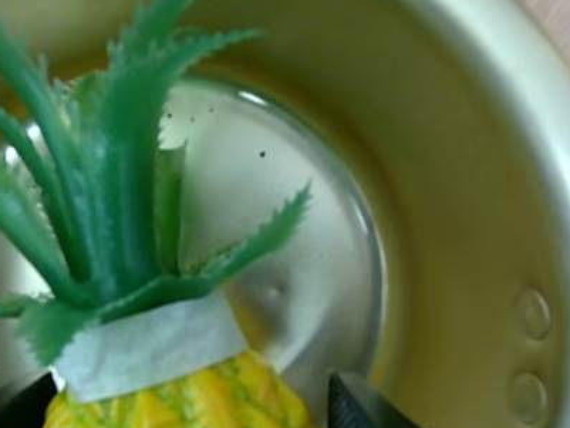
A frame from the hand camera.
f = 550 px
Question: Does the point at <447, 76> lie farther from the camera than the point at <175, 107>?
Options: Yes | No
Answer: No

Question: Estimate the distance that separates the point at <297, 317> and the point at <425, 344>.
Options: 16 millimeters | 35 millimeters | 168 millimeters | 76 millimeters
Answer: 35 millimeters

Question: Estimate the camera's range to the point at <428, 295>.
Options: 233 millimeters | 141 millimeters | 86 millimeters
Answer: 141 millimeters

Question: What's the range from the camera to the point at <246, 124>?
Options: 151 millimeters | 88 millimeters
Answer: 151 millimeters

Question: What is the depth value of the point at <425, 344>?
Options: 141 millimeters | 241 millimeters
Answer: 141 millimeters

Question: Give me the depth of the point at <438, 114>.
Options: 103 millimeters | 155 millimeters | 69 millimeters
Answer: 103 millimeters

